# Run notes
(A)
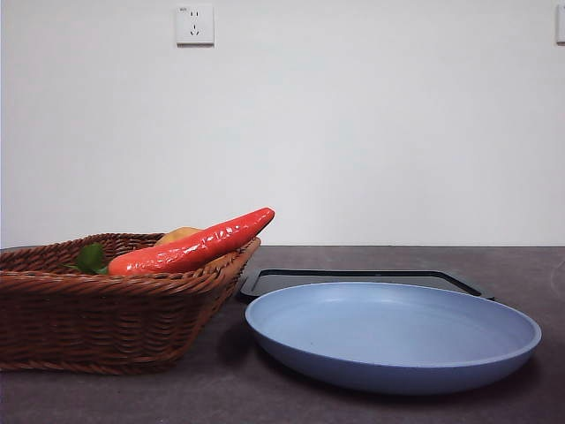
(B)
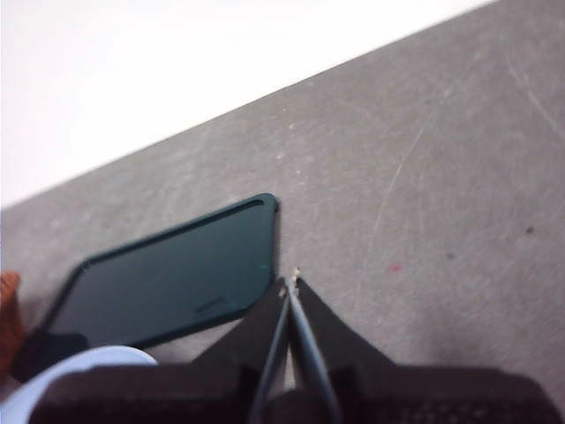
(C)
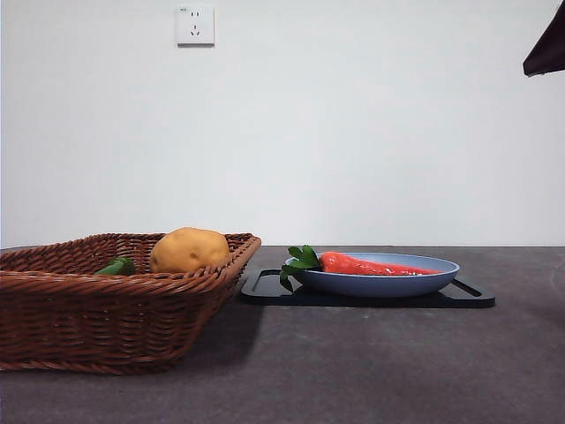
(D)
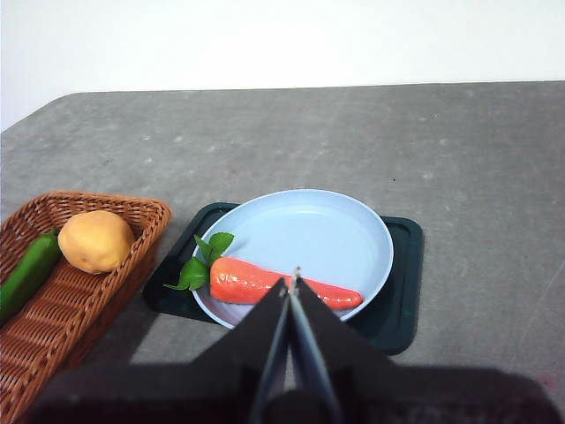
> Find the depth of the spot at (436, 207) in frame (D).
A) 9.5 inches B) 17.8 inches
B
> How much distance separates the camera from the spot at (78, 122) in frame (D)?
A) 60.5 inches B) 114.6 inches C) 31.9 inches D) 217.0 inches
C
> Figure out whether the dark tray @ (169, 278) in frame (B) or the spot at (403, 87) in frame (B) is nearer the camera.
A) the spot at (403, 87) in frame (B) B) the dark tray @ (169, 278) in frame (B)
B
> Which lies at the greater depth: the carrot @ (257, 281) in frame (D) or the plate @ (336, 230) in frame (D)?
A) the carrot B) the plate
B
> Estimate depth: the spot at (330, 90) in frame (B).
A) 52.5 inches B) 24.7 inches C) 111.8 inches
B
